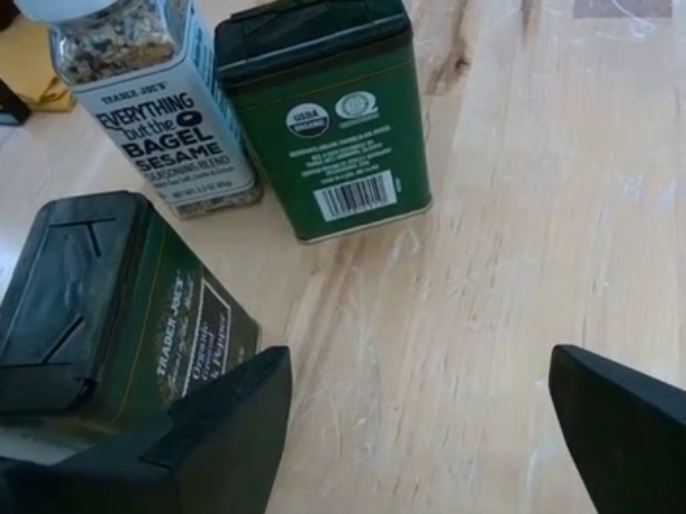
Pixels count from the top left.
- To set a cup down as far from the white-lidded jar as possible, which side of the image should it go on, left or right?
- Right.
- Would it be wrong to say the gripper is to the right of the white-lidded jar in the wrist camera image?
- No.
